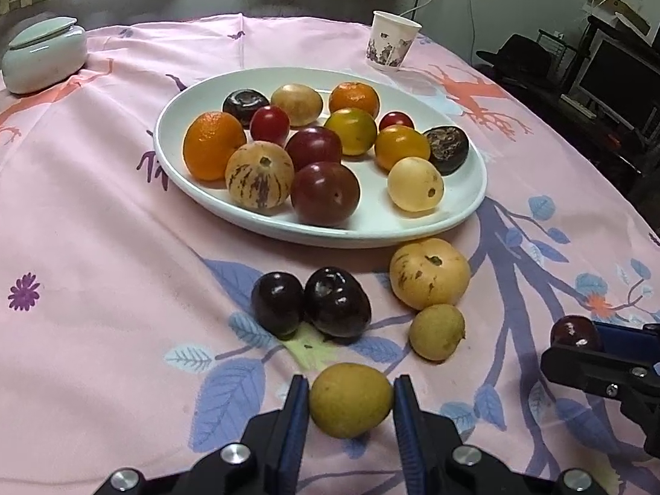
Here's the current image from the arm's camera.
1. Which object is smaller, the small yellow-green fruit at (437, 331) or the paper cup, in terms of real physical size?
The small yellow-green fruit
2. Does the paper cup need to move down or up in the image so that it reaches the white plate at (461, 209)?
Down
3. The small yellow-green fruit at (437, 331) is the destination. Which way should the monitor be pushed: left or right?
Left
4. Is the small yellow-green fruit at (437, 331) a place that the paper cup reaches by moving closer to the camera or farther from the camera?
Closer
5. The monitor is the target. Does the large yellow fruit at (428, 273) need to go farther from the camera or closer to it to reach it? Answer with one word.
Farther
